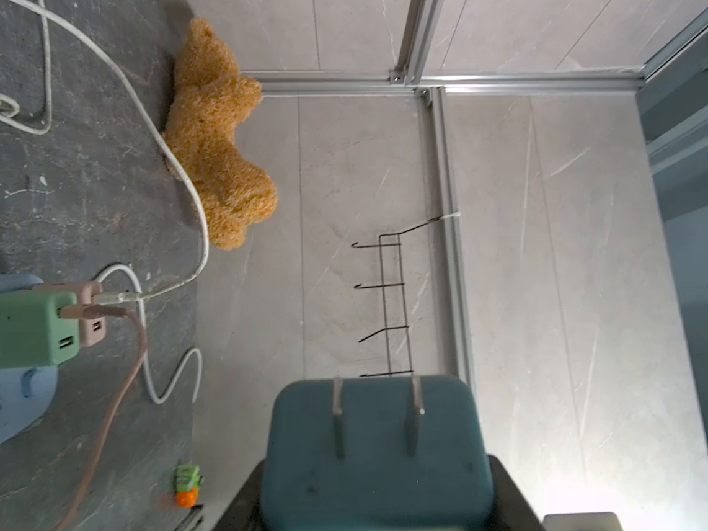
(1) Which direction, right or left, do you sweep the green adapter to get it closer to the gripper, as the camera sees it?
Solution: right
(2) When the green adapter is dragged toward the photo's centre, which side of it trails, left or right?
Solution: left
